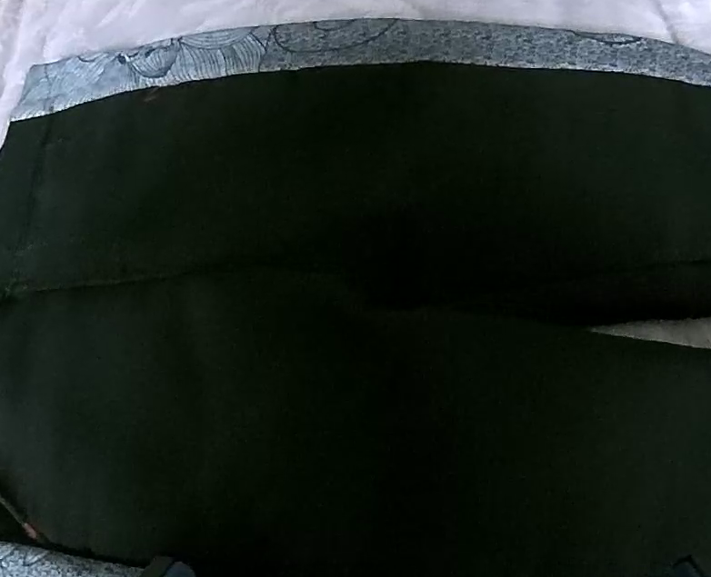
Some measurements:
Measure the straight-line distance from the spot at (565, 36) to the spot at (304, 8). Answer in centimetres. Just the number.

16.1

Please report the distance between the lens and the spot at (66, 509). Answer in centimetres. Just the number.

21.6

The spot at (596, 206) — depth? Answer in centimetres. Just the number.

23.3

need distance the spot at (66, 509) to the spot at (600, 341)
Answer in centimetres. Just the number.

24.2

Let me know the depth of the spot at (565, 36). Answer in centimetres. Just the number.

27.7

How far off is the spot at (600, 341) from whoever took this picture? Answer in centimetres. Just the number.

19.7

